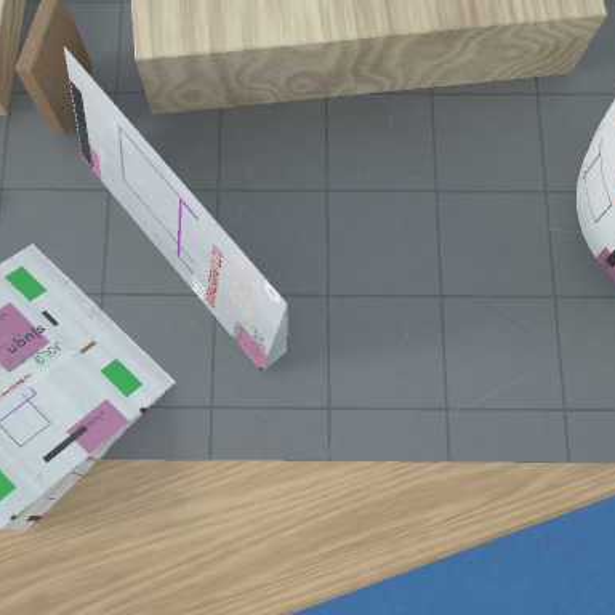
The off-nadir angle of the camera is 15°.
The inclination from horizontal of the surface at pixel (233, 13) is 0°.
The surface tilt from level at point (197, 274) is 80°.
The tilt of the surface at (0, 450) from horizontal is 23°.
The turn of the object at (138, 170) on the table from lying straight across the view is 50°.
